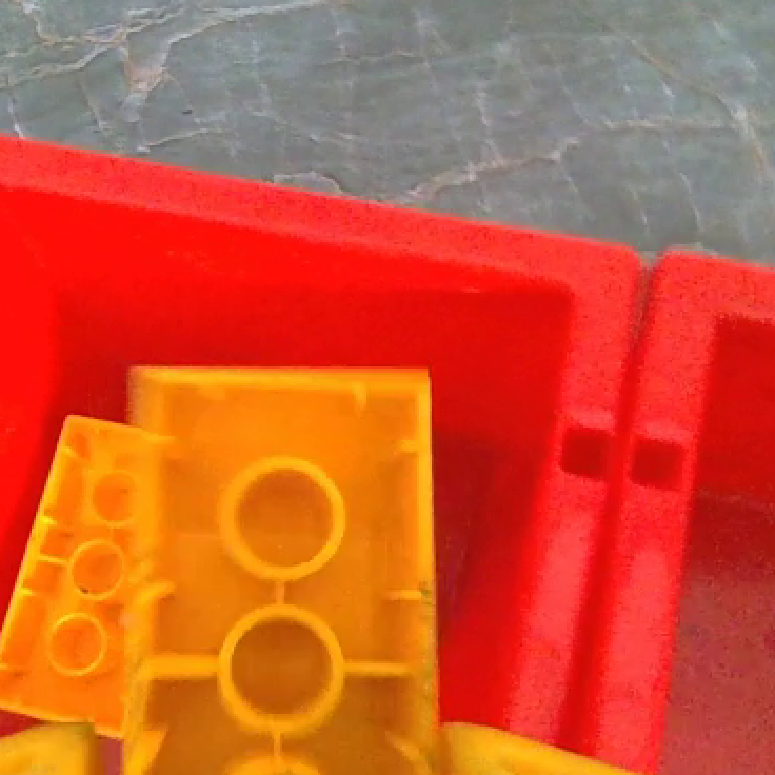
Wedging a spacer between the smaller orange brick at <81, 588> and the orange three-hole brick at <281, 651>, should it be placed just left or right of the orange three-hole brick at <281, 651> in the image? left
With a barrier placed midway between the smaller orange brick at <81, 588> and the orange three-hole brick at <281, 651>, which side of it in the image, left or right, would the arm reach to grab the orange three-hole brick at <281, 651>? right
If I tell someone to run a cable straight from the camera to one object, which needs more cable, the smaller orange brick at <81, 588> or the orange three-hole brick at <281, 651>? the smaller orange brick
